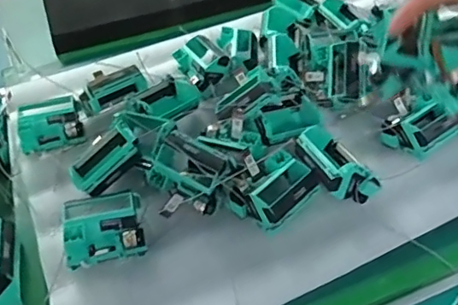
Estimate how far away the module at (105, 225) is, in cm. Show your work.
Edges: (63, 244), (143, 231)
Physical size ≈ 7.4 cm
Apparent size = √((143 − 63)² + (244 − 231)²) = 81 px
Focal length ≈ 520 px
Distance from the camera = focal length × physical size ÷ apparent size = 520 × 7.4 ÷ 81 = 47.5 cm
